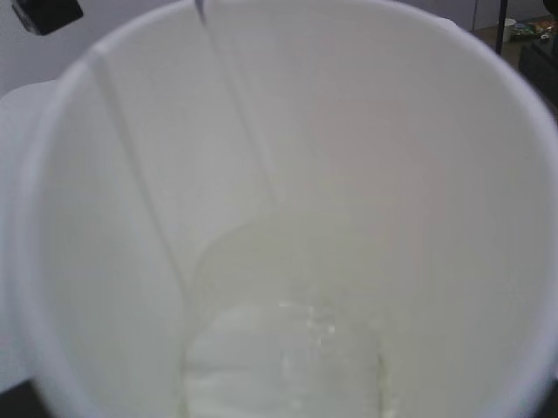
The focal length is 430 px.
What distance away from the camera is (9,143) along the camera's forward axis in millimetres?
470

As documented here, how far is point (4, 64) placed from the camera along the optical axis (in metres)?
0.581

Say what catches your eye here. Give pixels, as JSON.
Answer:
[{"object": "shallow pool", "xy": [283, 362]}]

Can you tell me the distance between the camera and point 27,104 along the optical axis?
21.09 inches

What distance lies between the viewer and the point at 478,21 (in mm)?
2191
